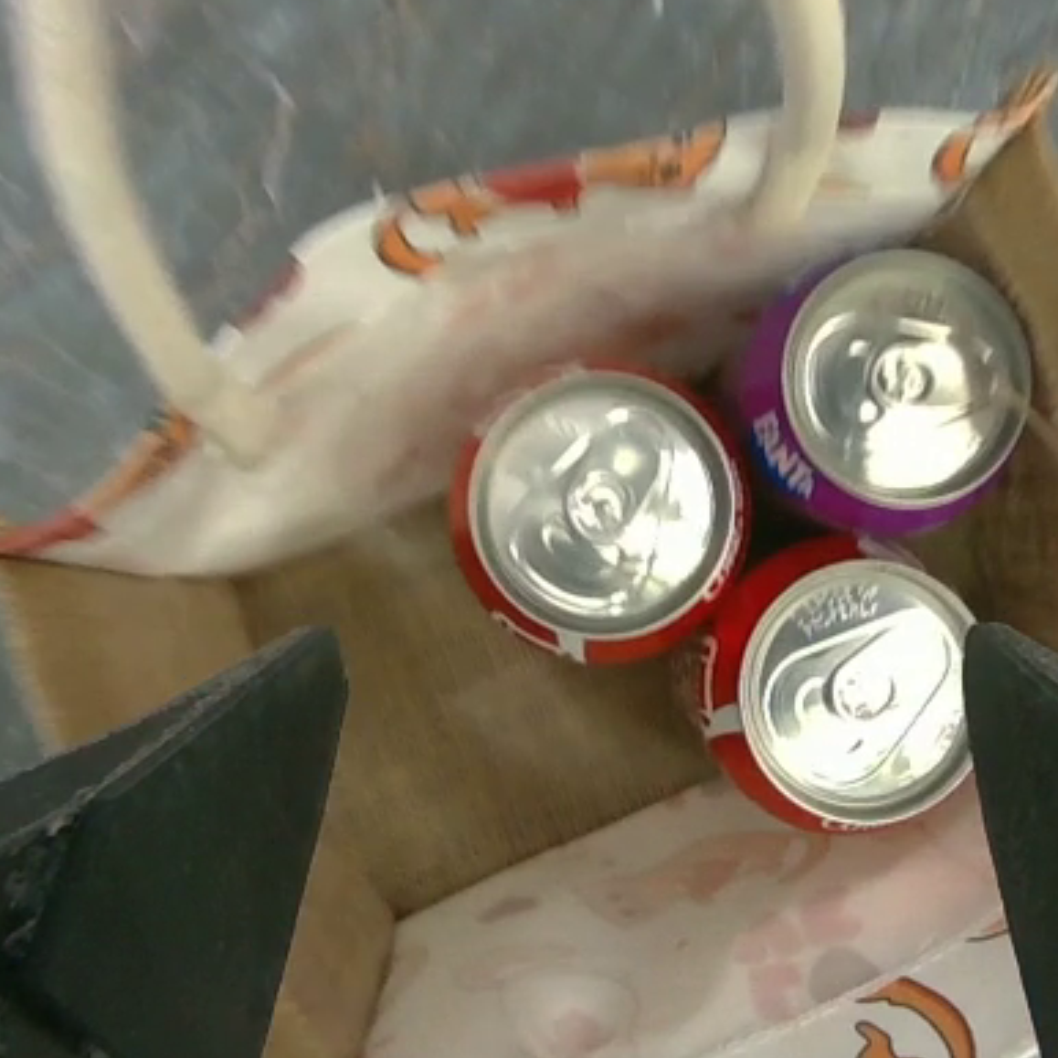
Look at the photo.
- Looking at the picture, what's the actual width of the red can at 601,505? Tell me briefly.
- 6.1 cm wide.
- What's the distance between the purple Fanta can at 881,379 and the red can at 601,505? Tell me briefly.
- The distance is about 6.5 cm.
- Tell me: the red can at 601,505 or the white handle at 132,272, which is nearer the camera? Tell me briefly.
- The white handle sits closer.
